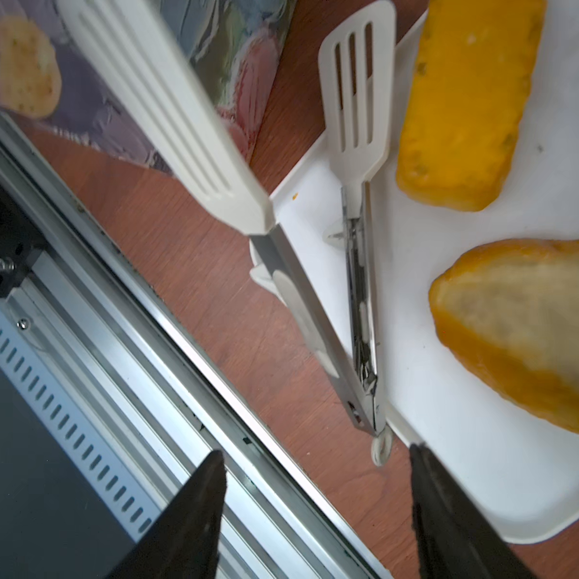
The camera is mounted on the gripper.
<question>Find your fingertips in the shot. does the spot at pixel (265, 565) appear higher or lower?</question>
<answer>lower</answer>
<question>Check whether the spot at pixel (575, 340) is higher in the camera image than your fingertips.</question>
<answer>yes</answer>
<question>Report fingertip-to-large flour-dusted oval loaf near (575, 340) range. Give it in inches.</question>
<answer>5.0 inches</answer>
